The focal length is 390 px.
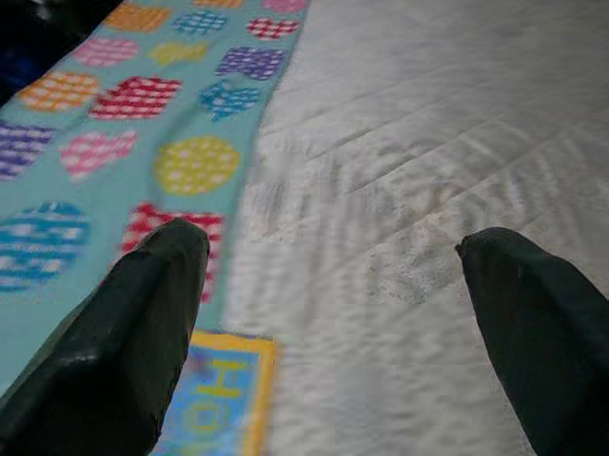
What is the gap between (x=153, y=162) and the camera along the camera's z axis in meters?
0.597

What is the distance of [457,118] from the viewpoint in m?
0.717

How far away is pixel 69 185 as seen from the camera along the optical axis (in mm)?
561

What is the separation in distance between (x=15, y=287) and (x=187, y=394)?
0.834ft

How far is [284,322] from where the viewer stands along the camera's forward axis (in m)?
0.436

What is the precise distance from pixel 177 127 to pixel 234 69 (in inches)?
8.77

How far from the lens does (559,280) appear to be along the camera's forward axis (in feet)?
0.230

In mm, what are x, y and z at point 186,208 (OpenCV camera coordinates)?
(-165, -22, 540)

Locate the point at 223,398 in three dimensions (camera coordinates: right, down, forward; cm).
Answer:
(-7.8, 16.8, 37.1)

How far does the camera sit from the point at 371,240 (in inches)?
20.35

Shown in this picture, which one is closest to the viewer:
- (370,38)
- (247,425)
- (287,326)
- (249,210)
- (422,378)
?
(247,425)

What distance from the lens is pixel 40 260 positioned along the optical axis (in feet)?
1.557

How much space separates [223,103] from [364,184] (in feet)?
1.046

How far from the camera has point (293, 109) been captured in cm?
71.8

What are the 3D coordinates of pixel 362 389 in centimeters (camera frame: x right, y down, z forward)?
(5.8, 16.7, 38.9)

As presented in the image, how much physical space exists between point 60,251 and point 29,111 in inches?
13.77

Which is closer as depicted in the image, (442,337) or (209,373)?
(209,373)

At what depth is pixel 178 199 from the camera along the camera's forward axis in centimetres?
55.1

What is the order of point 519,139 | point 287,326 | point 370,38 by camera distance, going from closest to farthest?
point 287,326 < point 519,139 < point 370,38

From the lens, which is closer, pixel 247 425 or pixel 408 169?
pixel 247 425

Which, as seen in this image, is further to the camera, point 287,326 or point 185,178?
point 185,178

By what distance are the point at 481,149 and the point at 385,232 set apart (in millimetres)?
267

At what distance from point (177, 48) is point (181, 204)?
48.3 cm
